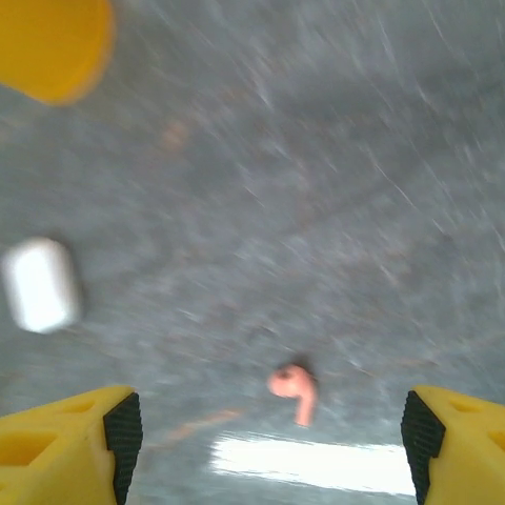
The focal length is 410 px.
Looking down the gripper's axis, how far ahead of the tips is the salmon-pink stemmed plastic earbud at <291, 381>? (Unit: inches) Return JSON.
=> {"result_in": 3.6}
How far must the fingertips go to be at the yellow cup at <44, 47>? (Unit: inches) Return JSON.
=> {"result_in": 9.9}
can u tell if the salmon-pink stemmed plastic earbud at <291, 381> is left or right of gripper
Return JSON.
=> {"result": "right"}
